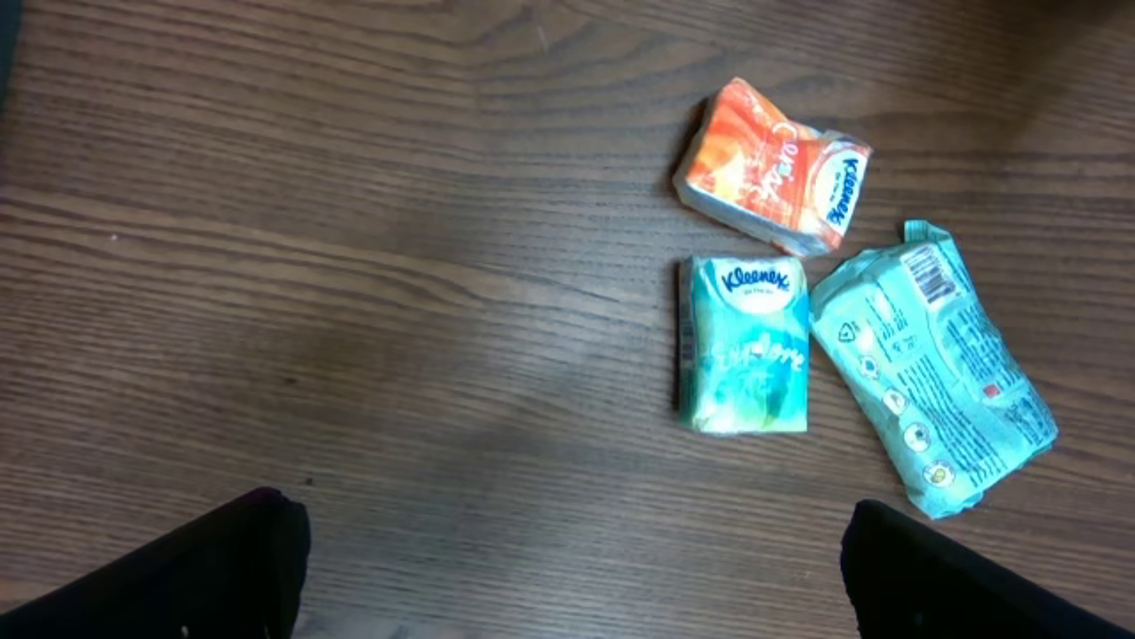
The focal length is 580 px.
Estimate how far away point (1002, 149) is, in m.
0.287
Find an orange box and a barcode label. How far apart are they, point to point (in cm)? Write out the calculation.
Orange box: pixel (770, 174), depth ≈ 24.0 cm
Barcode label: pixel (924, 263), depth ≈ 25.4 cm
Difference across the image ≈ 8.2 cm
Depth difference = 25.4 − 24.0 = 1.4 cm
Straight-line distance = √(difference across the image² + depth difference²) = √(8.2² + 1.4²) = 8.3 cm
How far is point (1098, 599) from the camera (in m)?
0.292
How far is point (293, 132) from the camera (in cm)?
24.9
